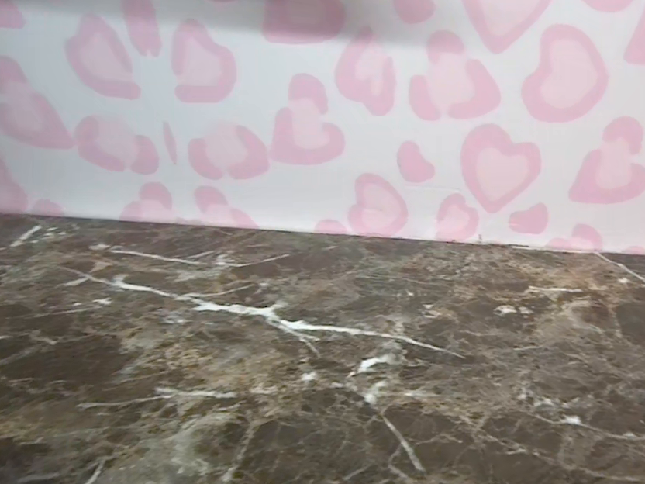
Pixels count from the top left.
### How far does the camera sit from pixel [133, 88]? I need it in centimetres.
55.6 cm

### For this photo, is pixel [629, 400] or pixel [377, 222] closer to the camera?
Pixel [629, 400]

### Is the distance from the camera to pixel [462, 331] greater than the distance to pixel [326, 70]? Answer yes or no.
No

